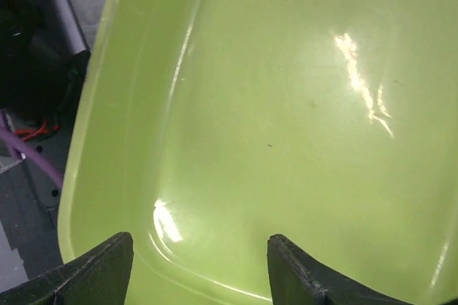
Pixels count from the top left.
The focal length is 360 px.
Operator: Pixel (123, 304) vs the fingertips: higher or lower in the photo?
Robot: lower
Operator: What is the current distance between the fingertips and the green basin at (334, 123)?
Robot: 0.17 m
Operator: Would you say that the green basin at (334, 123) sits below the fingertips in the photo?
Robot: no
